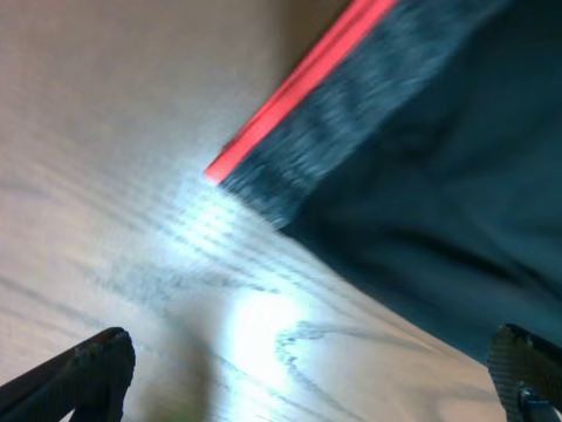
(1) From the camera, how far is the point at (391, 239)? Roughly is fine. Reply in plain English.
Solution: 214 millimetres.
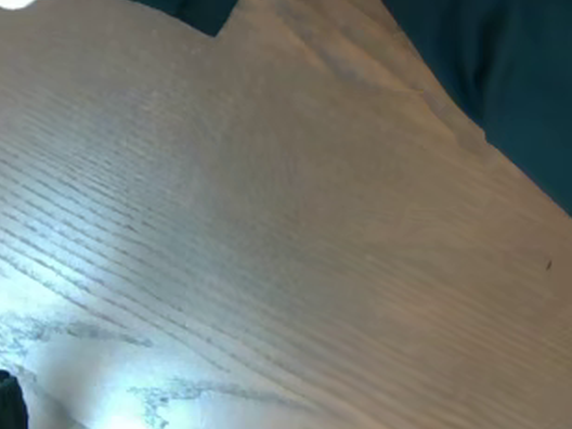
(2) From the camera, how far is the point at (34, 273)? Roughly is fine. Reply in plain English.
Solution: 334 millimetres.
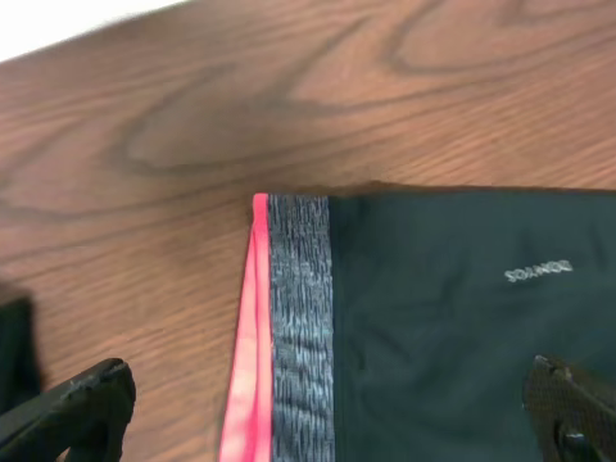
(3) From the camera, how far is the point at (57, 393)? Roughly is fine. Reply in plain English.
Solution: 76 millimetres.
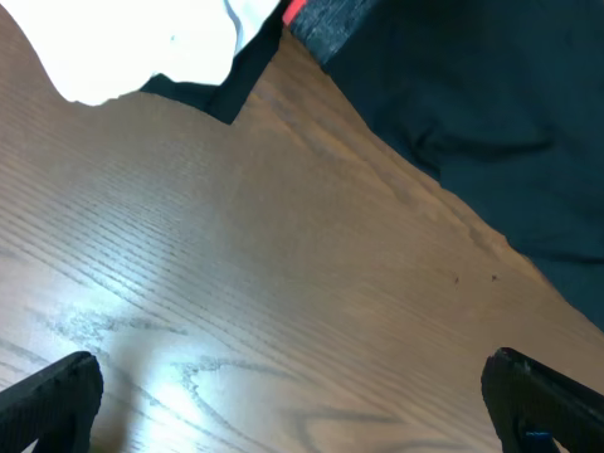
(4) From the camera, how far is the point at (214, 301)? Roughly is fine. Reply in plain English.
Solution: 341 millimetres.
